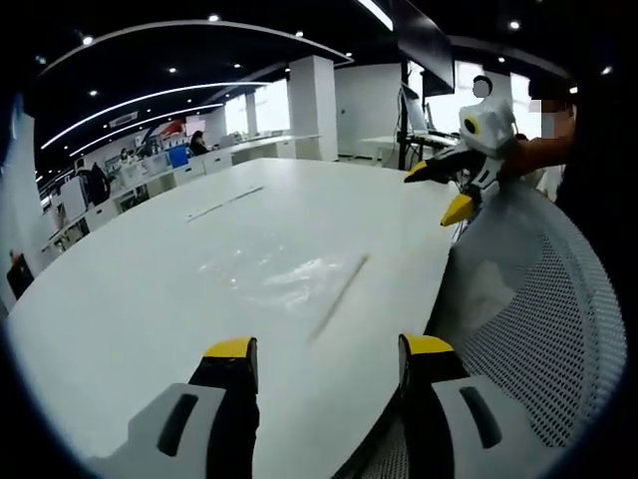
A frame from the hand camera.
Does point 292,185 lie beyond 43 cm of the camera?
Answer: Yes.
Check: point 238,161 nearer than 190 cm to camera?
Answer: No.
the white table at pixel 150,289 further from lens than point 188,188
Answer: No.
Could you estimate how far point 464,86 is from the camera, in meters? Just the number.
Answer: 2.599
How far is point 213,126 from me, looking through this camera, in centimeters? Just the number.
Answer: 524.8
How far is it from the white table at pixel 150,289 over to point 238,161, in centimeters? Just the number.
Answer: 304.3
